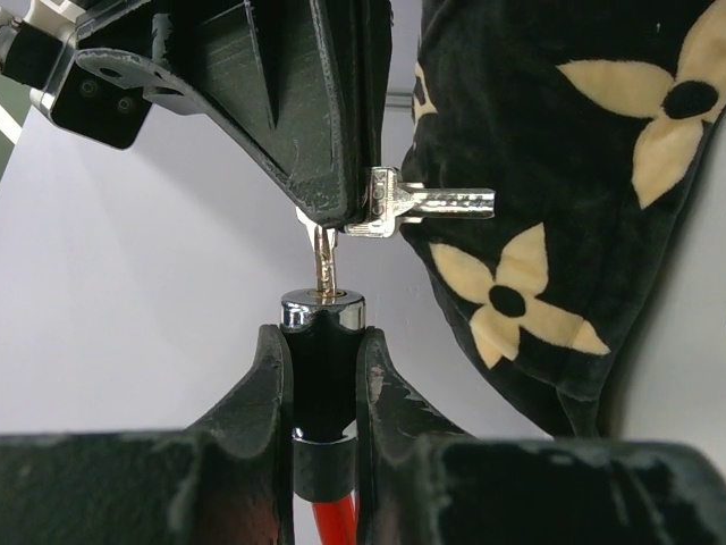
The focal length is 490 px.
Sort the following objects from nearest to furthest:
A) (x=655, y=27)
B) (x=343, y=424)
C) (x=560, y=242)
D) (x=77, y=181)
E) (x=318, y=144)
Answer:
(x=343, y=424) → (x=318, y=144) → (x=655, y=27) → (x=560, y=242) → (x=77, y=181)

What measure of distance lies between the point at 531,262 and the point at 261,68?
33.5 cm

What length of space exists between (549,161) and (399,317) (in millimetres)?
414

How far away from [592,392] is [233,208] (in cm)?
61.7

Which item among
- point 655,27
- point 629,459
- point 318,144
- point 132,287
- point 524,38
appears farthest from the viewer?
point 132,287

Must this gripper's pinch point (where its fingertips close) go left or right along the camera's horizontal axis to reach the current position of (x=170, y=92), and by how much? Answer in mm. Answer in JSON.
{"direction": "left", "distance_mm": 64}

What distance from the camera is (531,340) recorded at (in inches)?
17.67

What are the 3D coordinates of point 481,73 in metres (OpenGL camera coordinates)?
(0.093, 0.158, -0.393)

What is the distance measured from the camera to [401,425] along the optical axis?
79 millimetres

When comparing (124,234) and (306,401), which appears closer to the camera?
(306,401)

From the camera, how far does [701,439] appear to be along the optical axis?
0.360 metres

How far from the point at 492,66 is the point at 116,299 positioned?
661 millimetres

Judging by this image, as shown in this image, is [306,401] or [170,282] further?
[170,282]

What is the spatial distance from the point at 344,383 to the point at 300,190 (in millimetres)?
57

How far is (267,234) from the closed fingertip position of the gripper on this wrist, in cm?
68.8

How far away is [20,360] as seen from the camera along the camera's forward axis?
0.728 meters

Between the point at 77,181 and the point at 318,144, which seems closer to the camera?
the point at 318,144

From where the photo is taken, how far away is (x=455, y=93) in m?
0.425

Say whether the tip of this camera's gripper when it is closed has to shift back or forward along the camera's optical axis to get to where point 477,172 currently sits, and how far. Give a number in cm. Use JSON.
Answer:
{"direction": "forward", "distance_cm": 27.8}

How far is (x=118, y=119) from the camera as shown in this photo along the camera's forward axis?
0.219 m

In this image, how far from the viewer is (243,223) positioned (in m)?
0.823

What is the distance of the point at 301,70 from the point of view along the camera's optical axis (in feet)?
0.441

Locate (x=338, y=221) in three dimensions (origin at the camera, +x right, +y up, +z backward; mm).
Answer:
(-7, 13, -127)

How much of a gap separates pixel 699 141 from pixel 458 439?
1.373 ft

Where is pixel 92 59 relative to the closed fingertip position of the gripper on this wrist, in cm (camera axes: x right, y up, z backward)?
(-8.3, 9.2, -1.4)

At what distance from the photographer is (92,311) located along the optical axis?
2.493 ft

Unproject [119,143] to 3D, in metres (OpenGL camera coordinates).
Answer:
(-0.116, 0.061, -0.226)
